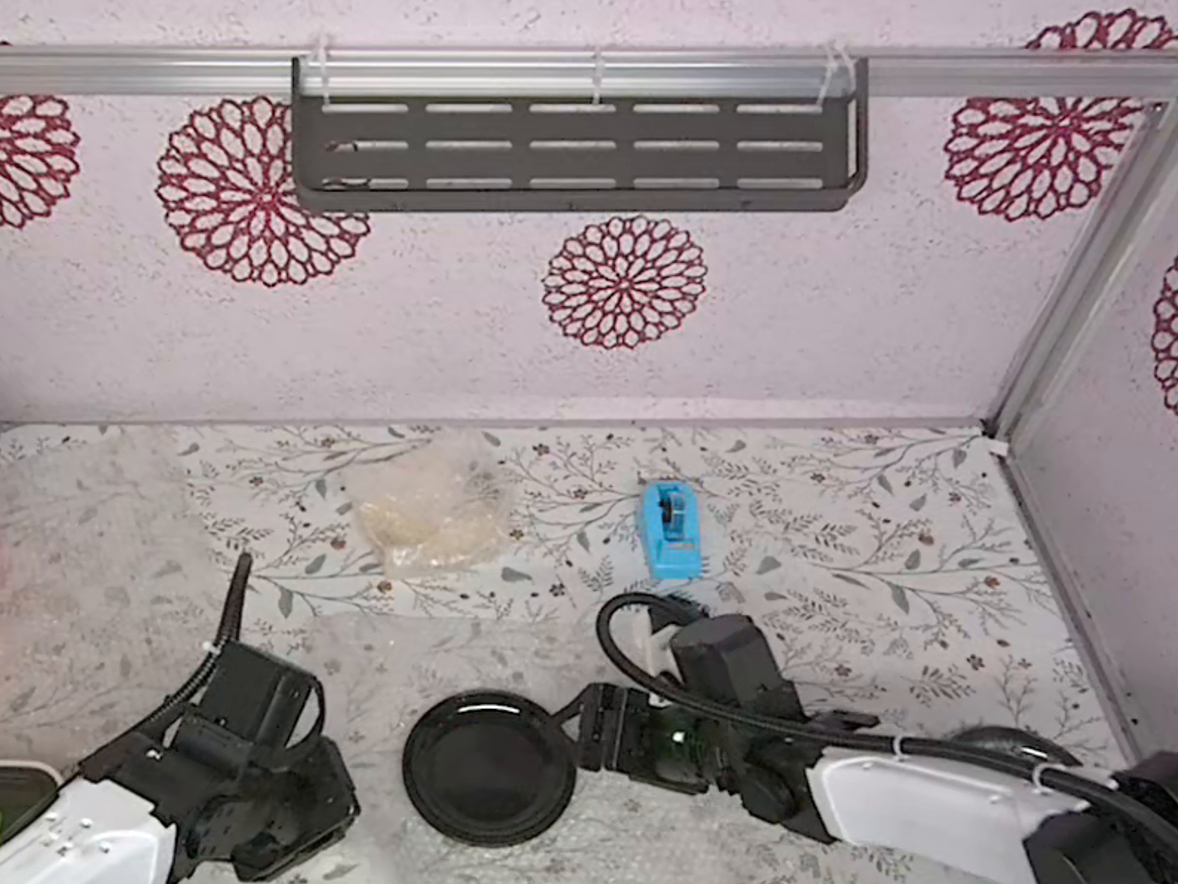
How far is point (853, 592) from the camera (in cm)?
110.6
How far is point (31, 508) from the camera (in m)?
1.172
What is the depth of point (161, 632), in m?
1.071
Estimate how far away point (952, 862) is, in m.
0.590
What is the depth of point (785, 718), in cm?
74.8
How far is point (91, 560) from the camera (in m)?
1.121
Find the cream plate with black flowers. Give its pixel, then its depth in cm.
(427, 501), 111.7 cm
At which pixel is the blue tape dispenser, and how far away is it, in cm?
(673, 514), 110.6 cm
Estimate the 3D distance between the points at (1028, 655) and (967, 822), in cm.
57.3
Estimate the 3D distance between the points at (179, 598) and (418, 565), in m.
0.239
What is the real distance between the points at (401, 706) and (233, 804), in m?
0.387
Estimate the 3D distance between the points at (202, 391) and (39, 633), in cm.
33.5
